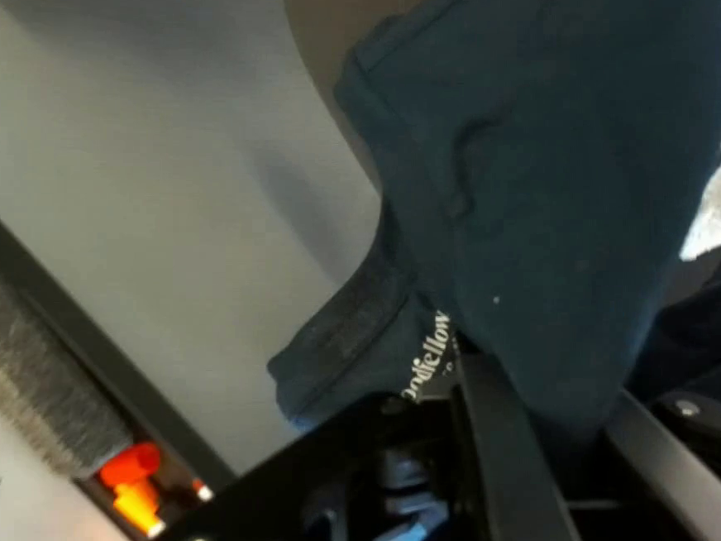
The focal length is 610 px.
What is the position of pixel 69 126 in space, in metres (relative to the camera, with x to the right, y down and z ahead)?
(-0.222, -0.110, 0.477)

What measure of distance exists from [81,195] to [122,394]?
215mm

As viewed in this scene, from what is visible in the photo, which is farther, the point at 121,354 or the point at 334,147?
the point at 334,147

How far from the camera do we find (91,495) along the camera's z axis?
13.07 inches

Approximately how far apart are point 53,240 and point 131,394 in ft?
0.567

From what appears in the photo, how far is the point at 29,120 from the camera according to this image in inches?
17.87

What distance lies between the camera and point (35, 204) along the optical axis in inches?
16.47

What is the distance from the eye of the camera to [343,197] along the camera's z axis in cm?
71.7

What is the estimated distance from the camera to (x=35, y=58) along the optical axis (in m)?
0.492

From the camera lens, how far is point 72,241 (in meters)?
0.423

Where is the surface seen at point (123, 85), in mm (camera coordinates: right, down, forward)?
(-208, -163, 549)

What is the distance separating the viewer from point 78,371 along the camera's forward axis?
0.290m

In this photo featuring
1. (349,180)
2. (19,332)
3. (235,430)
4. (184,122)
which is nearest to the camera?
(19,332)

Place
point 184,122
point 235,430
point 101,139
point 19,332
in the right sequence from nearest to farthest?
1. point 19,332
2. point 235,430
3. point 101,139
4. point 184,122

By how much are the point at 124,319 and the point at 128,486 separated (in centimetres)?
12.9

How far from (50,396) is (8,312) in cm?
4.2

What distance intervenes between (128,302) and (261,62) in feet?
1.418

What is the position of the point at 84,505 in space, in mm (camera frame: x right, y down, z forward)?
(-146, 125, 327)

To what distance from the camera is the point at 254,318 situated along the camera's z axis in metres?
0.504

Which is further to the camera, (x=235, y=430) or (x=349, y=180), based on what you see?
(x=349, y=180)

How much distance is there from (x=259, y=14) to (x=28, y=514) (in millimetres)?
703

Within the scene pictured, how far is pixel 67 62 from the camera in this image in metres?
0.514

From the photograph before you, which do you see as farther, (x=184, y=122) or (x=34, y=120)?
(x=184, y=122)
